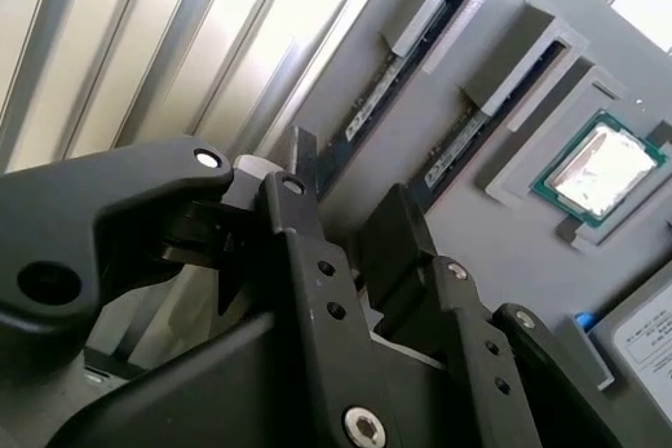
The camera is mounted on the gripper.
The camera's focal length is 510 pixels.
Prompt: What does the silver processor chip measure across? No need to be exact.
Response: About 3 cm

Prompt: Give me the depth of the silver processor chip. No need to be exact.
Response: About 19 cm

